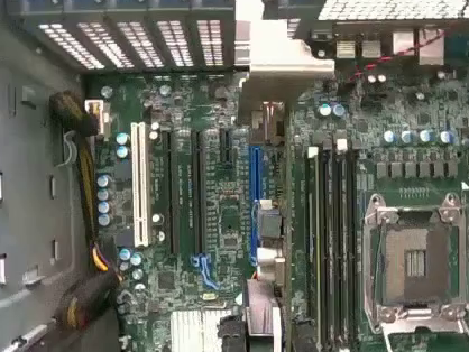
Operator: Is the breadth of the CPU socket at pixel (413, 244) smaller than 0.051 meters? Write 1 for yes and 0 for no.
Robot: 0
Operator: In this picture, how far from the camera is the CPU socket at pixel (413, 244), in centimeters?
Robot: 32.0 centimeters
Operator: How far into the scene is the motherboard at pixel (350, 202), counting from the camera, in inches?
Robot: 12.4 inches
